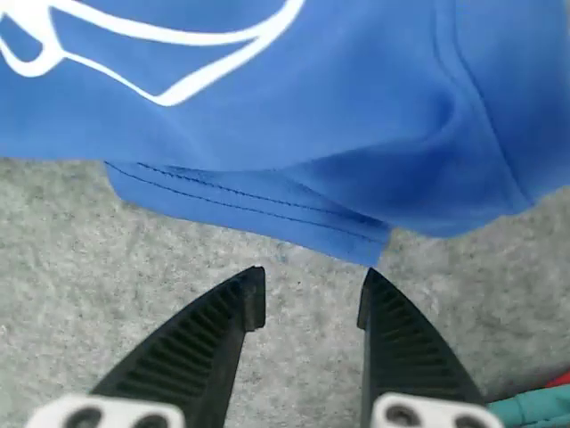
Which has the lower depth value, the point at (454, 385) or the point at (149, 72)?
the point at (454, 385)
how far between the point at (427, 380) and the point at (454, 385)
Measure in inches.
0.2 inches
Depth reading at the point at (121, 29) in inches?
5.2 inches
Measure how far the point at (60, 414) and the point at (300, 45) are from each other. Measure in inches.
4.5 inches
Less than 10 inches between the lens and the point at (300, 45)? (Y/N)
Y
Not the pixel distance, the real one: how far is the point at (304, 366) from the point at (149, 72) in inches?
5.8 inches
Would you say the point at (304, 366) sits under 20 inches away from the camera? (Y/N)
Y
